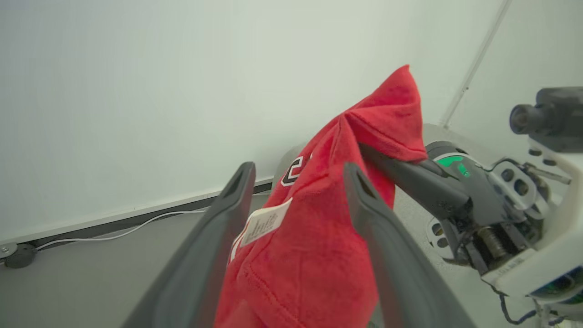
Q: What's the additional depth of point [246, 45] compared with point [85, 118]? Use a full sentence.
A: The depth offset of point [246, 45] relative to point [85, 118] is 4.5 inches.
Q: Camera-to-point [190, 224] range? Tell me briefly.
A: Point [190, 224] lies at roughly 27.2 inches from the camera.
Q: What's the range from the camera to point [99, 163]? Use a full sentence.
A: Seen from the camera, point [99, 163] lies at a depth of 19.9 inches.
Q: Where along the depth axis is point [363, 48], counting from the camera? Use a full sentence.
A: The estimated depth of point [363, 48] from the camera is 31.2 inches.
